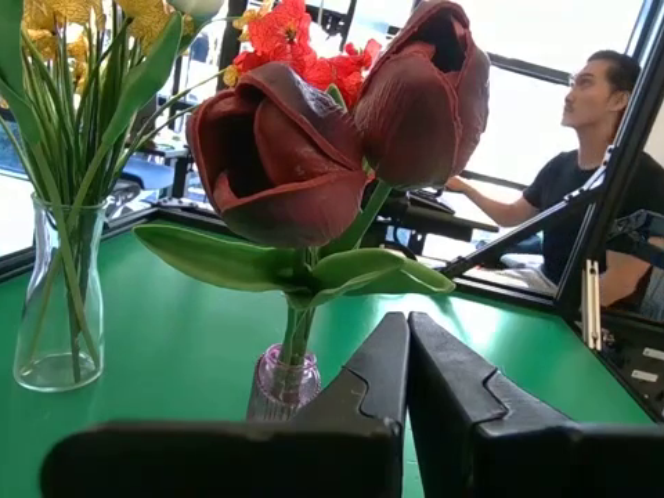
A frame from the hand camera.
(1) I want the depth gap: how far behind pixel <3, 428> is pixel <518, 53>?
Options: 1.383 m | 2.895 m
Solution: 2.895 m
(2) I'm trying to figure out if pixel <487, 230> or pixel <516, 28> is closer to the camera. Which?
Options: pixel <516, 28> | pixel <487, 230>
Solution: pixel <487, 230>
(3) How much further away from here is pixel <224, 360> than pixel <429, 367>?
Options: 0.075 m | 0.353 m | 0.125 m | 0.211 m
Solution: 0.353 m
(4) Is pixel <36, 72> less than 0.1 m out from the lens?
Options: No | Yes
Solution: No
